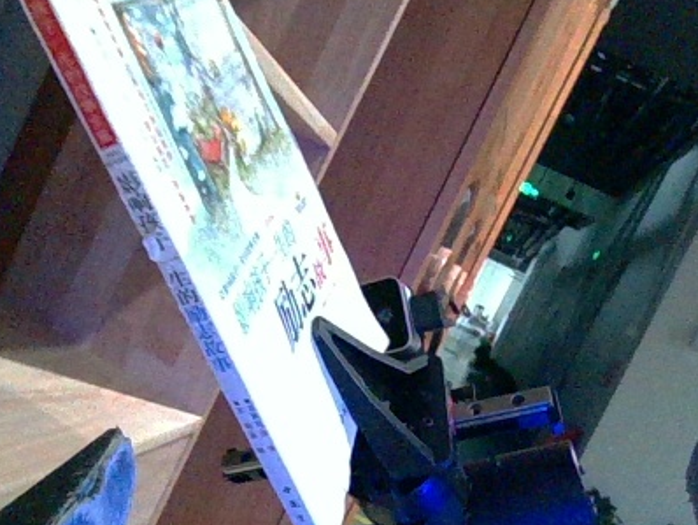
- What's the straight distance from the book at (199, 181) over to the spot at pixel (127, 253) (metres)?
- 0.602 m.
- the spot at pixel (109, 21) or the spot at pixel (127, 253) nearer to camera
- The spot at pixel (109, 21).
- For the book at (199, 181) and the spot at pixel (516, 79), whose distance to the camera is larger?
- The spot at pixel (516, 79).
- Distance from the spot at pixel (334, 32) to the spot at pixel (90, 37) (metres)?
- 0.601 m.
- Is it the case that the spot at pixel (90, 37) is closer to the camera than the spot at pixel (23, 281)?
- Yes.
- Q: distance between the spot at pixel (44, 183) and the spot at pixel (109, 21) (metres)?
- 0.692 m.
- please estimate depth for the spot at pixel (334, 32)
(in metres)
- 0.746 m.
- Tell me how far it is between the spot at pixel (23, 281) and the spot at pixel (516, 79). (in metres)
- 0.620 m.
